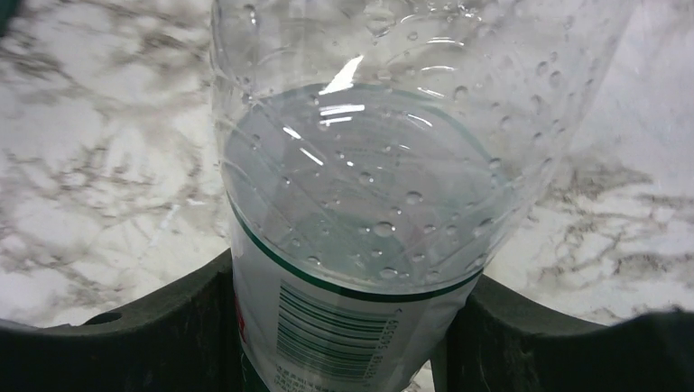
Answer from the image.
1. What's the 3D distance the spot at <629, 53> to the spot at <217, 63>? Tell me briefly.
Around 25.7 cm.
2. What's the 3D distance the spot at <562, 91> to the spot at <624, 113>? Tell me briefly.
Around 3.4 cm.
3. What's the 3D distance the spot at <212, 179> to the spot at <541, 301>? Tell me briefly.
Around 26.0 cm.
